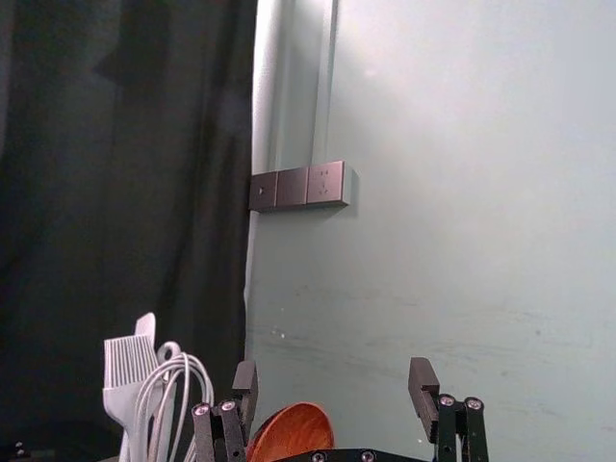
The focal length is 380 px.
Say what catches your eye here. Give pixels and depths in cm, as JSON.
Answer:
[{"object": "switch panel", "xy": [299, 186], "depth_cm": 82.6}, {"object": "dark curtain", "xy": [115, 192], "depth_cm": 76.6}, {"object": "wall", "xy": [461, 241], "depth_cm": 65.9}]

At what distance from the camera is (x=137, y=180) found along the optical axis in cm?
79.3

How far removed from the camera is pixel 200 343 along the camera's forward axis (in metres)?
0.853

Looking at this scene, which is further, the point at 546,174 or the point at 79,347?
the point at 79,347

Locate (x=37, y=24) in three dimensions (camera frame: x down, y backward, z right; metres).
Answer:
(-0.367, -0.665, -0.478)

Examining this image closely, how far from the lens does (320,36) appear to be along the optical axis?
35.79 inches

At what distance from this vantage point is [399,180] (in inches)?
29.20

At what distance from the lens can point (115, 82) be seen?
76.8 cm

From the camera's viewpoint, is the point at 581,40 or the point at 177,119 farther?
the point at 177,119

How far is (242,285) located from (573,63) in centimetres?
76.4

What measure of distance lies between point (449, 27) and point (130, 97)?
658mm

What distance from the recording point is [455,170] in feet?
2.233

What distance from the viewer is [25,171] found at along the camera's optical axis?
0.659 m

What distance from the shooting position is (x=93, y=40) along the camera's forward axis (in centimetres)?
73.8

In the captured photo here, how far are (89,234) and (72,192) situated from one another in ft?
0.276

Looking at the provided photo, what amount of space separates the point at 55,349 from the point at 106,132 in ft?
1.402

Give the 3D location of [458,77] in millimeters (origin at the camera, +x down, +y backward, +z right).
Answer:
(-287, -700, 281)

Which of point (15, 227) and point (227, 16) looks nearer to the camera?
point (15, 227)
